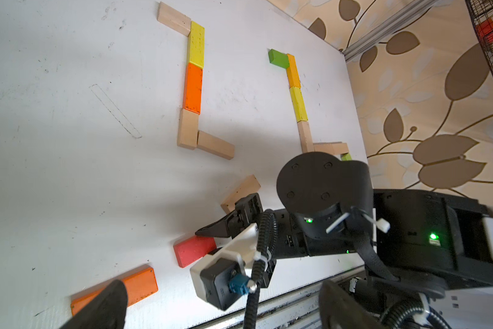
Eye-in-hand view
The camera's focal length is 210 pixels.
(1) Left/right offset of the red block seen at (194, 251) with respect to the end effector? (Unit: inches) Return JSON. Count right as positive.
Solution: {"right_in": -1.6}
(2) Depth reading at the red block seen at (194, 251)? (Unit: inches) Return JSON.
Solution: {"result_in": 11.8}
